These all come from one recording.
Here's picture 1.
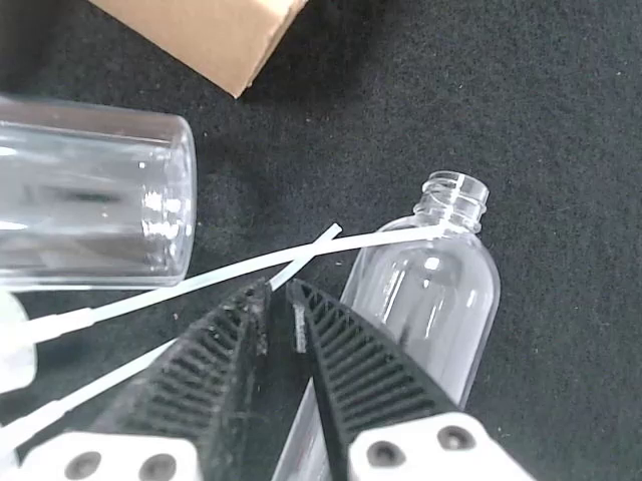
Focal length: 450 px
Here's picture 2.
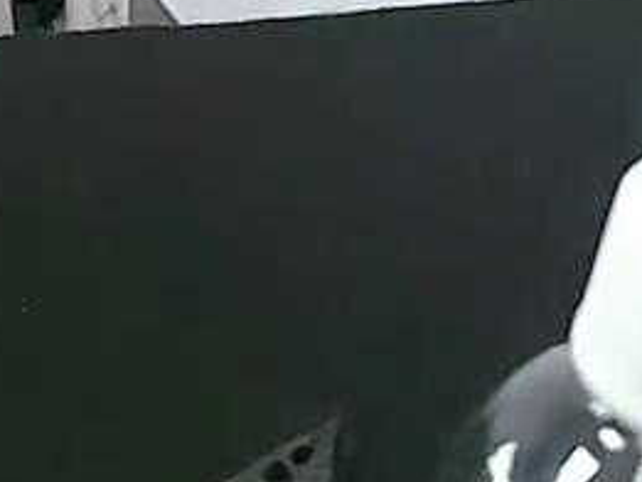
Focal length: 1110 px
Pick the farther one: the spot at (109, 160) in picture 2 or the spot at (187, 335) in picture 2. Of the spot at (109, 160) in picture 2 and the spot at (187, 335) in picture 2, the one with the larger depth is the spot at (109, 160) in picture 2.
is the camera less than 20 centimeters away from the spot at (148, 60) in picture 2 No.
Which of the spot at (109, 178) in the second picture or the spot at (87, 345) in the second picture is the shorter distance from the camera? Between the spot at (109, 178) in the second picture and the spot at (87, 345) in the second picture, the lens is nearest to the spot at (87, 345) in the second picture.
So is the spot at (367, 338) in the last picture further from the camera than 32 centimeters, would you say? No.
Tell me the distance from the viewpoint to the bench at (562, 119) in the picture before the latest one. The distance between the lens and the bench at (562, 119) in the picture before the latest one is 17.6 centimeters.
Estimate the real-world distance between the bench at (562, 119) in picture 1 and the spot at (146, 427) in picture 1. The distance from the bench at (562, 119) in picture 1 to the spot at (146, 427) in picture 1 is 17.6 centimeters.
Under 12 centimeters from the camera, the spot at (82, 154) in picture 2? No.
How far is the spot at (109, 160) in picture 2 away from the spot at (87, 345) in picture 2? The straight-line distance between the spot at (109, 160) in picture 2 and the spot at (87, 345) in picture 2 is 6.3 centimeters.
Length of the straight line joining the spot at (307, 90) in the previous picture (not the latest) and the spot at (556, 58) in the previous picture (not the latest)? Straight-line distance, the spot at (307, 90) in the previous picture (not the latest) to the spot at (556, 58) in the previous picture (not the latest): 10.1 centimeters.
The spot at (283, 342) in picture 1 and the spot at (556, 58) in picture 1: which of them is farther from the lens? Between the spot at (556, 58) in picture 1 and the spot at (283, 342) in picture 1, the one that lies farther from the camera is the spot at (556, 58) in picture 1.
